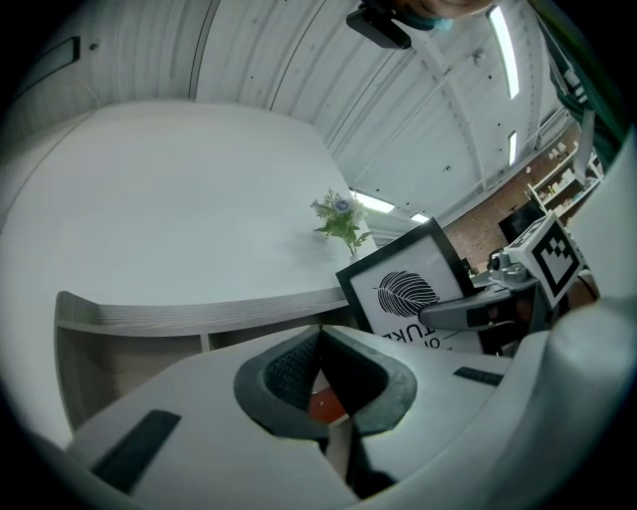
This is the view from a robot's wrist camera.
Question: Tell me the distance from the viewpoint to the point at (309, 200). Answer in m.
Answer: 0.650 m.

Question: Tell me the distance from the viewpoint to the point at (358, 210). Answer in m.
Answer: 0.427 m.

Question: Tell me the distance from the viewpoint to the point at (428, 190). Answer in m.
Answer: 3.017 m.

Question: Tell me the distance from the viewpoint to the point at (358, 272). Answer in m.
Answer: 0.226 m.

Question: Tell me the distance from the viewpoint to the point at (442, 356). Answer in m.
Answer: 0.052 m.

